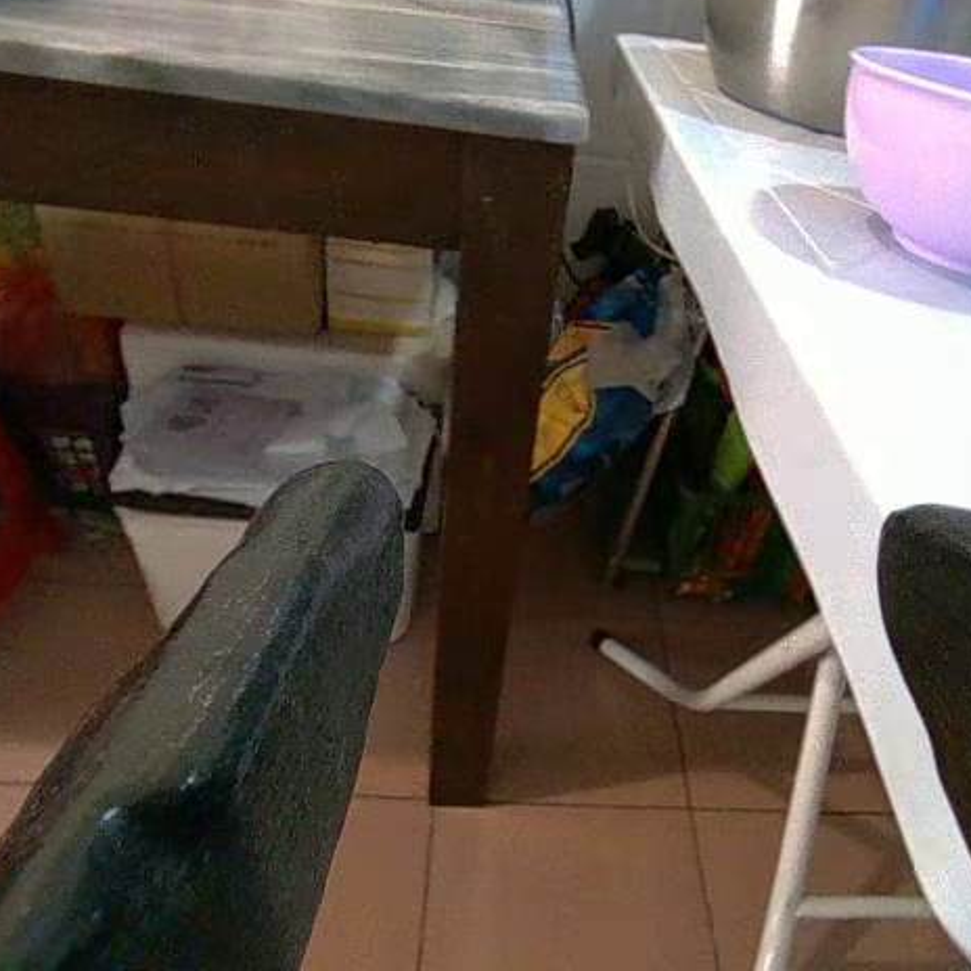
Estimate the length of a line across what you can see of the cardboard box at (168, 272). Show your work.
Physical span ~ 29.2 cm
Edge pixels: (54, 260), (320, 288)
Span in the image = sqrt((320 - 54)**2 + (288 - 260)**2) = 267 px
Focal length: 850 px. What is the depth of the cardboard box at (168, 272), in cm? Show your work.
Distance from the camera = focal length * physical span / span in the image = 850 * 29.2 / 267 = 93.0 cm
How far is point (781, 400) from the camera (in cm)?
26.8
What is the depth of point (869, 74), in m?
0.317
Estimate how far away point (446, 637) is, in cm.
73.7
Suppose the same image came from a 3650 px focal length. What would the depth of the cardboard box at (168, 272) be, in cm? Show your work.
Distance from the camera = focal length * physical span / span in the image = 3650 * 29.2 / 267 = 399.2 cm
